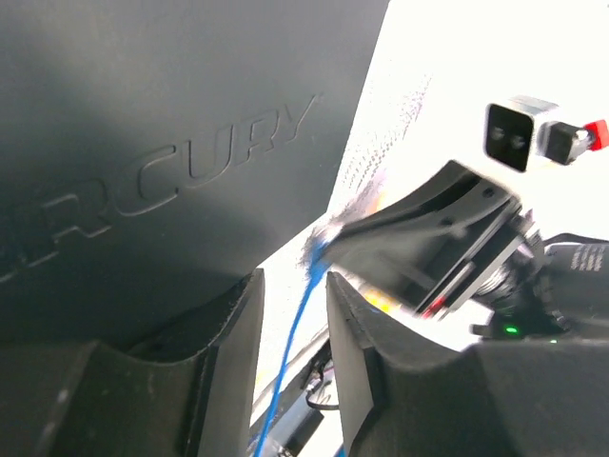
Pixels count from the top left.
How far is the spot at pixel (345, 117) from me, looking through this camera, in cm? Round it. About 13cm.
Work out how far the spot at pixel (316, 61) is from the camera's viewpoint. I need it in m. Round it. I'd say 0.09m.
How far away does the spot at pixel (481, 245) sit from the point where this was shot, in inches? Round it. 10in from the camera.
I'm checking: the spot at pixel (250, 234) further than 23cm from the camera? No
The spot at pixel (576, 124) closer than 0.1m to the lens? No
